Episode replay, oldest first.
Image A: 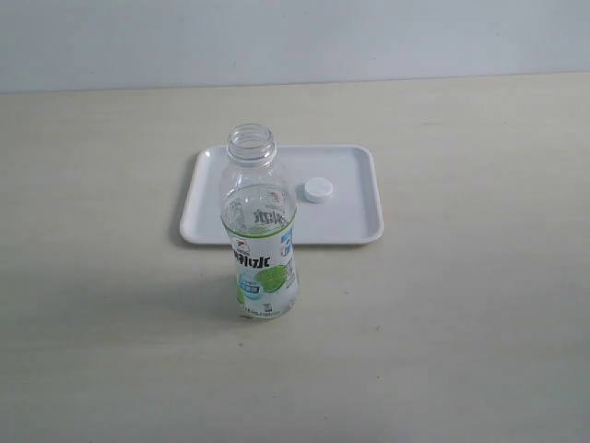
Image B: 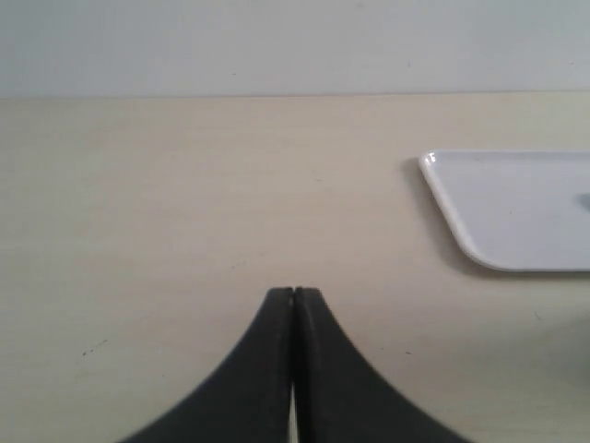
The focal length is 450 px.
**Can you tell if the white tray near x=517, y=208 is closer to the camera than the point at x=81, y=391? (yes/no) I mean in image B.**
no

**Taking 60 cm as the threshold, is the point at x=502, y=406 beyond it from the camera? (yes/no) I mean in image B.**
no

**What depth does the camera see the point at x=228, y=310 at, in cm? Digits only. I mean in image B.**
32

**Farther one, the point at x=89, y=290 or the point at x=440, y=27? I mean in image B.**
point at x=440, y=27

